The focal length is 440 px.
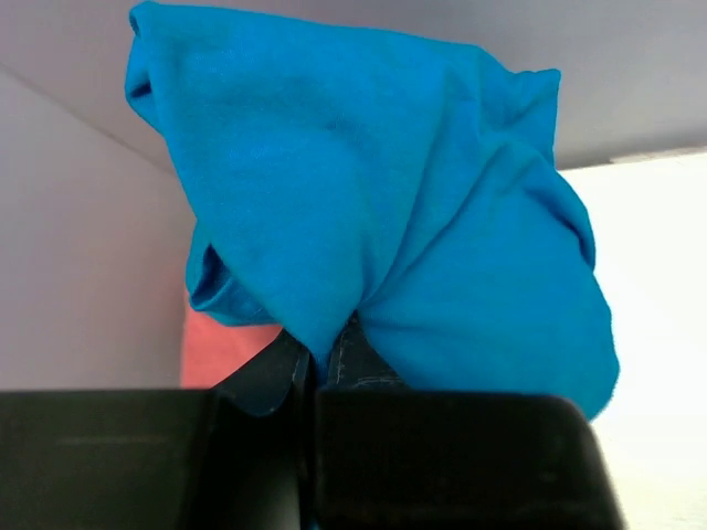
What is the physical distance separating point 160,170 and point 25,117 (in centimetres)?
11.9

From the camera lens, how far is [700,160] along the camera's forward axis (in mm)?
341

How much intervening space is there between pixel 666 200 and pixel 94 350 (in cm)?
45.3

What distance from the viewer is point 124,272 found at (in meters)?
0.342

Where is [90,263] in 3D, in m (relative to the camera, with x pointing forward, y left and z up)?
(0.315, 0.187, 0.004)

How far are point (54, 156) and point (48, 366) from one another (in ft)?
0.468

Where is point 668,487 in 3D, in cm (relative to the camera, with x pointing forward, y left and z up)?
(29.7, -22.4, -15.1)

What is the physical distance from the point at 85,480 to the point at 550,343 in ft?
0.517

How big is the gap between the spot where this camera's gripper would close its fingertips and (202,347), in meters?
0.208

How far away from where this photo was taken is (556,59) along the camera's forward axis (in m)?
0.264

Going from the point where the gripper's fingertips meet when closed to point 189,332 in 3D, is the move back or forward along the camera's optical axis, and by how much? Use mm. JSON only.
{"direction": "forward", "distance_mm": 186}

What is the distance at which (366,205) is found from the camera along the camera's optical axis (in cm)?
12.8

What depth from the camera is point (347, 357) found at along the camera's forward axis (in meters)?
0.098

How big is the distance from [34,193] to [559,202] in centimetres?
30.9

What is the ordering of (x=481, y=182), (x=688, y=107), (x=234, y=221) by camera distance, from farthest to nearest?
1. (x=688, y=107)
2. (x=481, y=182)
3. (x=234, y=221)

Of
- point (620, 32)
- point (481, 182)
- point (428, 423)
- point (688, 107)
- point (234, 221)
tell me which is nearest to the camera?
point (428, 423)

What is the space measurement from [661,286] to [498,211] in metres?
0.257

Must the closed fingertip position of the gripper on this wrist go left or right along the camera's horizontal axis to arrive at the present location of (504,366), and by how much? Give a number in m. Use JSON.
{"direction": "right", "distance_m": 0.061}

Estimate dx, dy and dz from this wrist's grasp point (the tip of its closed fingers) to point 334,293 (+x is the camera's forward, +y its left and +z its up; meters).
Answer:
(-0.030, -0.002, 0.010)

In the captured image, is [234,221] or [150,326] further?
[150,326]

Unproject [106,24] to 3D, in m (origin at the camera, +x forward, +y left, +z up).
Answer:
(0.239, 0.133, 0.137)

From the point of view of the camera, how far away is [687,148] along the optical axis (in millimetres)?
351

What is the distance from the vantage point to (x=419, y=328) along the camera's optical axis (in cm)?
14.1

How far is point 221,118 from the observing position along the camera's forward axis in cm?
12.3

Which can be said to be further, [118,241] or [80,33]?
[118,241]

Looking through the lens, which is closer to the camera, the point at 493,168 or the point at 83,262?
the point at 493,168

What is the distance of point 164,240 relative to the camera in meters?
0.386
